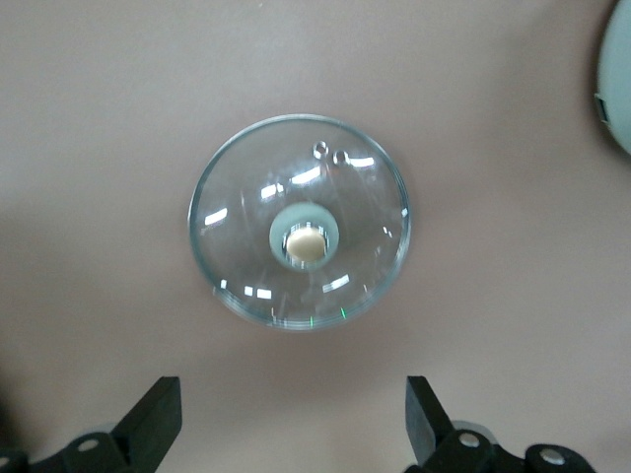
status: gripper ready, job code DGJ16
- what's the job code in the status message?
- DGJ16
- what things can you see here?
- a glass lid, part of a pale green object, two black gripper fingers
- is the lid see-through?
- yes, you can see the surface through it.
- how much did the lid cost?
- i can't tell the lid's price from a photo.
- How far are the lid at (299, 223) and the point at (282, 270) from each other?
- 79 mm.
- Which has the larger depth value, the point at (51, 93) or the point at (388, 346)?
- The point at (388, 346).
